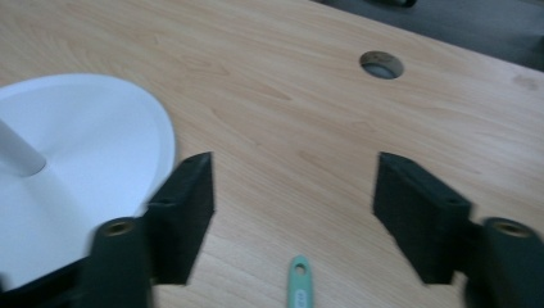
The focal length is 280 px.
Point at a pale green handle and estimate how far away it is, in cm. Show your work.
Location: (298, 286)
Opposite edges: (288, 281), (312, 281)
Size in the image = 312 − 288 = 24 px
Physical size ≈ 1.5 cm
Depth = focal length × physical size ÷ size in the image = 280 × 1.5 ÷ 24 = 17.5 cm
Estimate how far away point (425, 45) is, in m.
0.336
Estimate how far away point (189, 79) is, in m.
0.284
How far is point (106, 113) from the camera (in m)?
0.240
